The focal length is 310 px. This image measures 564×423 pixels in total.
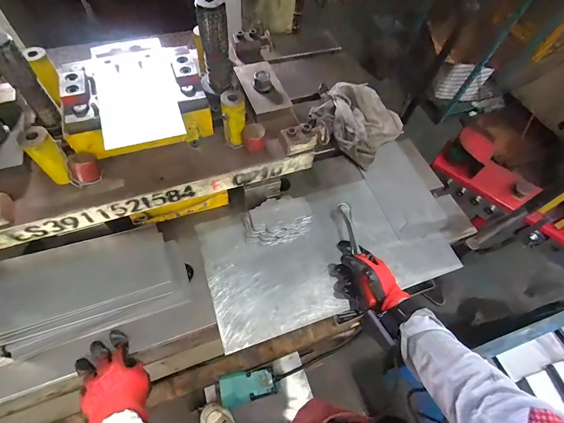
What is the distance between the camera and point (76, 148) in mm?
512

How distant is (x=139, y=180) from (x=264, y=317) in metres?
0.330

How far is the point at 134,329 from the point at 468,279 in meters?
1.458

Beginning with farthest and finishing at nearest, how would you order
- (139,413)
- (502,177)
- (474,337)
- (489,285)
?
(474,337), (489,285), (502,177), (139,413)

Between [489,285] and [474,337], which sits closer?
[489,285]

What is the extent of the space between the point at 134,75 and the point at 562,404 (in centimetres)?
174.3

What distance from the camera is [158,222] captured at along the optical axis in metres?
0.611

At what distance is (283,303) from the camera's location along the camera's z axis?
1.909ft

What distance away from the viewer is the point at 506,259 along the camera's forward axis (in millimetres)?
1268

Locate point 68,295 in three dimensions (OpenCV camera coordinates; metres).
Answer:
(-0.375, 0.148, 0.542)

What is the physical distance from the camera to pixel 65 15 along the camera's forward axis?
2130mm

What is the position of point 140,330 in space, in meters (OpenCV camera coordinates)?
(-0.348, 0.293, 0.763)

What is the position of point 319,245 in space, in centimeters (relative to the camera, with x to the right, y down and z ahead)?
(7.8, 7.0, 64.7)

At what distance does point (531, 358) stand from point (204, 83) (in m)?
1.539

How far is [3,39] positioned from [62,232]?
29.2cm

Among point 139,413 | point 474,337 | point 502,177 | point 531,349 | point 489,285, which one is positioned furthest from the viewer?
point 474,337

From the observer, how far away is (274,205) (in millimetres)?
635

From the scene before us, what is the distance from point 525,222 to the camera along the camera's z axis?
1.069m

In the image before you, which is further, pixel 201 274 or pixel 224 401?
pixel 224 401

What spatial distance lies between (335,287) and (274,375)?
0.826 meters

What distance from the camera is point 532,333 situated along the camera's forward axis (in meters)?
0.955

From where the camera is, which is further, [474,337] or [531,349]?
[474,337]

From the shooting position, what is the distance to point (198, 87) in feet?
1.824
